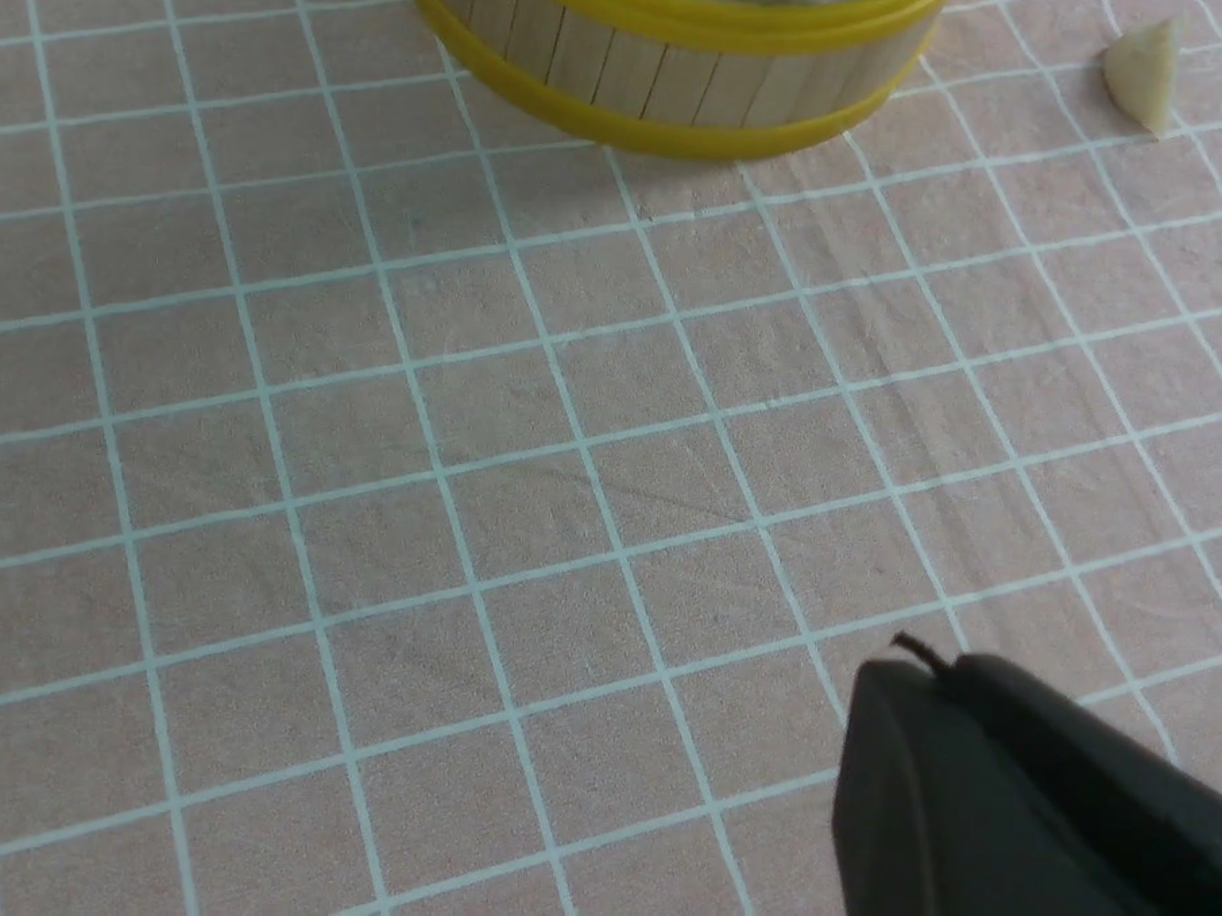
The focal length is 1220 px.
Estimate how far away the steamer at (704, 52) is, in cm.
46.0
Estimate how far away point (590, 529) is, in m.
0.384
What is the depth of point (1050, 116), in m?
0.510
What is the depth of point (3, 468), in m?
0.363
